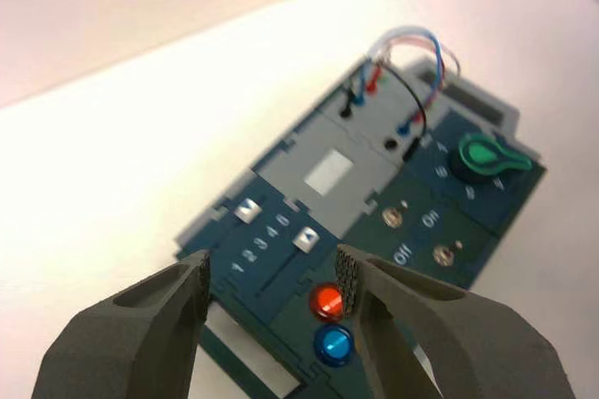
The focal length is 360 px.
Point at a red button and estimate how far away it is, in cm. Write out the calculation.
Position in the image: (327, 302)
Endpoints: (327, 283), (327, 320)
Span in the image = 320 - 283 = 37 px
True span ~ 3.0 cm
Depth = focal length * true span / span in the image = 360 * 3.0 / 37 = 29.2 cm
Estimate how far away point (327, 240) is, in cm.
32.3
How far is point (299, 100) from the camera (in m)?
0.496
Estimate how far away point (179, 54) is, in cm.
53.2
